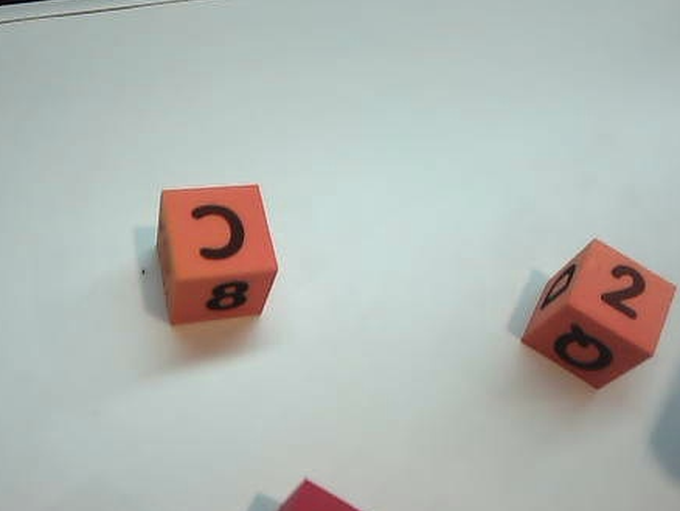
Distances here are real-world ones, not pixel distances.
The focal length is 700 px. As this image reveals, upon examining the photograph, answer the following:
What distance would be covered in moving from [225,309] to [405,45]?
10.33 inches

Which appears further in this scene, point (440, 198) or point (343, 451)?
point (440, 198)

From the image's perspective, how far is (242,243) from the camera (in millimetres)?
343

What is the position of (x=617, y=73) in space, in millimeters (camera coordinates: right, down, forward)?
(213, -140, 564)

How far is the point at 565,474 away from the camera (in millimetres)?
381

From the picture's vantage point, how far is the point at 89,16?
1.508ft

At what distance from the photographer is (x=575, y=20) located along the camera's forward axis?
58.5 centimetres

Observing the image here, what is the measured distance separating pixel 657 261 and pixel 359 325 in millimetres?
214

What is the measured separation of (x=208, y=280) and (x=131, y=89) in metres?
0.17

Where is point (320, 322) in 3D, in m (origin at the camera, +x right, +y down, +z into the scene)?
(-0.011, 0.037, 0.390)

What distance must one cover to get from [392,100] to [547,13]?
182 mm

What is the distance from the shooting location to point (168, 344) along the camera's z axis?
360 millimetres

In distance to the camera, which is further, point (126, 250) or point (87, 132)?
point (87, 132)

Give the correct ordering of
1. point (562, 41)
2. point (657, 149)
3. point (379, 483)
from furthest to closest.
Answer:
1. point (562, 41)
2. point (657, 149)
3. point (379, 483)

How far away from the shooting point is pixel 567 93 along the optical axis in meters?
0.54

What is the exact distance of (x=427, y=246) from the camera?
43.5 cm

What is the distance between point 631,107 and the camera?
1.798 ft

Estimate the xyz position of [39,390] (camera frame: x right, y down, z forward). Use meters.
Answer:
(-0.144, 0.065, 0.331)

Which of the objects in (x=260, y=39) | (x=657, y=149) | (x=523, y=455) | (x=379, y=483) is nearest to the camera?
(x=379, y=483)

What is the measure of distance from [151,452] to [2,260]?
12.9 cm

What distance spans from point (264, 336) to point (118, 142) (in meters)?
0.15

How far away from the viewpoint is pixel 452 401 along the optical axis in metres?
0.39
